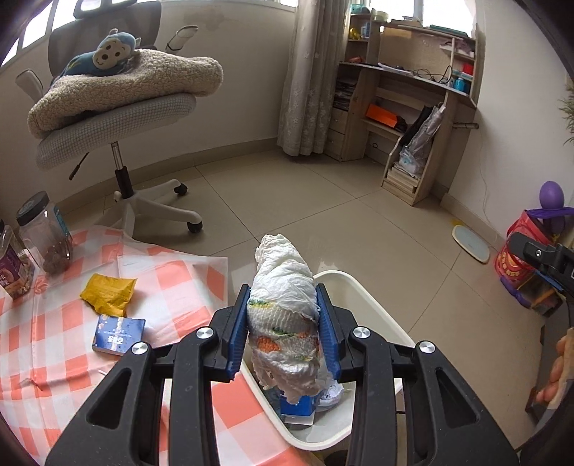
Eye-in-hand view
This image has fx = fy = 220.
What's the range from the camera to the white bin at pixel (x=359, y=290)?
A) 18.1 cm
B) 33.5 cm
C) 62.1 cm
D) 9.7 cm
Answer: B
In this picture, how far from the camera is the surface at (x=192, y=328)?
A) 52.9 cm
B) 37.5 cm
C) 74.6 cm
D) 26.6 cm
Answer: D
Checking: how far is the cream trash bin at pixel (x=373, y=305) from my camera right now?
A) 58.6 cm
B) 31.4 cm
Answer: B
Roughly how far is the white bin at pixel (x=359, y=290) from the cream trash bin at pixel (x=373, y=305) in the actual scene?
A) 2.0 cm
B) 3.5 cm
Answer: B
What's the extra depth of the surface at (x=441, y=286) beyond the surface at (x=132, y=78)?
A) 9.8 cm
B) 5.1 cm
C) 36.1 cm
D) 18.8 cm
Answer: C
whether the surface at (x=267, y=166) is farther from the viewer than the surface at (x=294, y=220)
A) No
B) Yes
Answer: B
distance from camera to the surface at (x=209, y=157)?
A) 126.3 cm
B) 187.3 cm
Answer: A
